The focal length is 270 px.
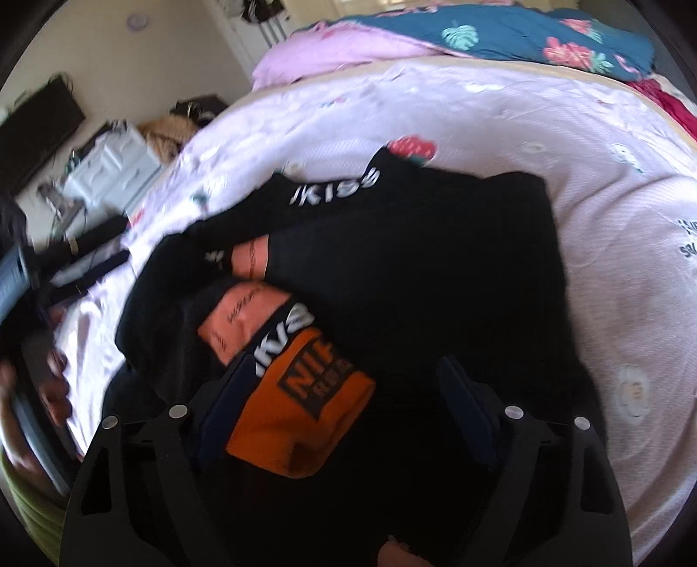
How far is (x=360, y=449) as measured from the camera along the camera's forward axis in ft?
0.38

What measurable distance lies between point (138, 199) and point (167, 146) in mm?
377

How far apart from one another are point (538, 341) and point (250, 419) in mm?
159

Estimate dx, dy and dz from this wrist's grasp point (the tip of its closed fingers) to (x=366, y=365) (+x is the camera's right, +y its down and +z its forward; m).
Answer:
(0.010, 0.007, 0.013)

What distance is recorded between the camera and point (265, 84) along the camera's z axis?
0.94 meters

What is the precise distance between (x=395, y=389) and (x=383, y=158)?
209mm

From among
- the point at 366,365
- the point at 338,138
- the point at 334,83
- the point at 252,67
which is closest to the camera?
the point at 366,365

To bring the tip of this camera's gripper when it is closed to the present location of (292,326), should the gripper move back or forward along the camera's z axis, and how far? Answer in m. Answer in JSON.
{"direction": "forward", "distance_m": 0.031}

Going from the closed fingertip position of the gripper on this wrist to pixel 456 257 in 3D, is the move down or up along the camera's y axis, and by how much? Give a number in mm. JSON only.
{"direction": "up", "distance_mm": 55}

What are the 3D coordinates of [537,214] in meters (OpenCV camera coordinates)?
(0.135, -0.051, 0.149)

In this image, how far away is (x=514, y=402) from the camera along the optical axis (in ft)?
0.34

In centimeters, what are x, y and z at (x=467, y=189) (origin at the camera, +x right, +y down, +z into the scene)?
(9.7, -7.8, 18.9)

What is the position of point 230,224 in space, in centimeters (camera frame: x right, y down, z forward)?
(-13.0, -7.0, 27.5)

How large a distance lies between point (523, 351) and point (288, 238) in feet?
0.65

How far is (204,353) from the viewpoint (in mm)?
171

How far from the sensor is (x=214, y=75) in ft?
6.23

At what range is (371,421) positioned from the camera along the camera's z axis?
0.12 m

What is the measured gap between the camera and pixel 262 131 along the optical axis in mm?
443

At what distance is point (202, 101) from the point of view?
1566mm

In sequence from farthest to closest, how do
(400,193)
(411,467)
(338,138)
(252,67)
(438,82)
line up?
1. (252,67)
2. (438,82)
3. (338,138)
4. (400,193)
5. (411,467)

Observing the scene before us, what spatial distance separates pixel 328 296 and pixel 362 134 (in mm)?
251

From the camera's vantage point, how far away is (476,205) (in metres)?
0.17

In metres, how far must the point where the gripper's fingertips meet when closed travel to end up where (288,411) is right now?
0.04

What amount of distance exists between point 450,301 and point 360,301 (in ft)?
0.18

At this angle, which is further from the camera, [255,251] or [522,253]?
[255,251]

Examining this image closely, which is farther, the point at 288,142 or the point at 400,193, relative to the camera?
the point at 288,142

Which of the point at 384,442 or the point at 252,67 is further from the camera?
the point at 252,67
